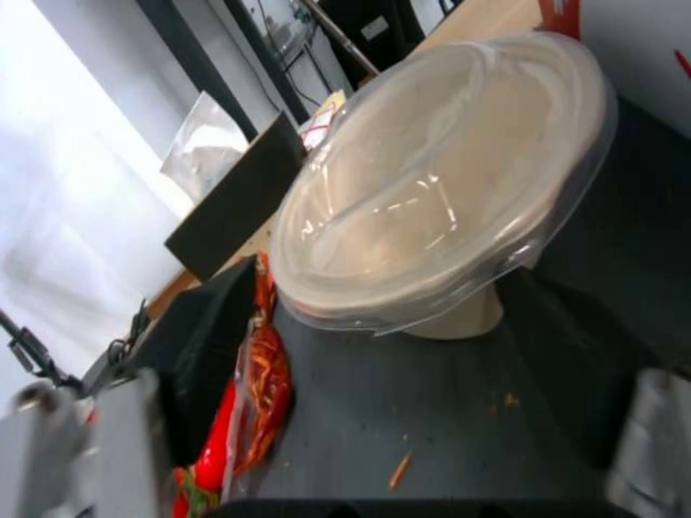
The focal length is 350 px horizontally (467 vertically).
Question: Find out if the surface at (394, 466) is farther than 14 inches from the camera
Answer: No

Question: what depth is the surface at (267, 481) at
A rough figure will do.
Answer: Approximately 9 inches

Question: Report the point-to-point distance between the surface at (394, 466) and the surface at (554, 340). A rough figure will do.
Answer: Approximately 4 inches

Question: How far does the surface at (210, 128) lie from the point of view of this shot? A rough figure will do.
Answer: Approximately 21 inches

